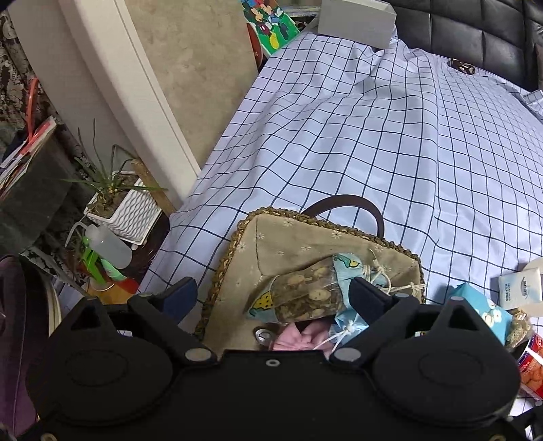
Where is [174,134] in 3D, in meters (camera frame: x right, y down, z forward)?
(-0.175, -0.156, 0.406)

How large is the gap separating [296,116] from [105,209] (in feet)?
1.452

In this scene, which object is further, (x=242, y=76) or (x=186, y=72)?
(x=242, y=76)

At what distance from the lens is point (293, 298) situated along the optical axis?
8.36 inches

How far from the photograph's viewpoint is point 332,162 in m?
0.357

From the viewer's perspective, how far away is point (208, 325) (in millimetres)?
168

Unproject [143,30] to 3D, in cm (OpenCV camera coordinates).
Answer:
(-20.6, -30.3, 27.3)

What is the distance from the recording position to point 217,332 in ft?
0.587

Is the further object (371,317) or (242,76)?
(242,76)

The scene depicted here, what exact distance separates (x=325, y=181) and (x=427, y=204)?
148 millimetres

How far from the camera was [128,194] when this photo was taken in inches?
18.21

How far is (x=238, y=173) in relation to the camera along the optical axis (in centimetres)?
38.0

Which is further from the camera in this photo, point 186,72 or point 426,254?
point 186,72

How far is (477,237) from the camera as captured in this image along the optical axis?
0.962ft

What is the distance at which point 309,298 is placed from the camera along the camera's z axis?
8.29 inches

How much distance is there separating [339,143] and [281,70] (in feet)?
1.102

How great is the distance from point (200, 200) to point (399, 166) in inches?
12.18

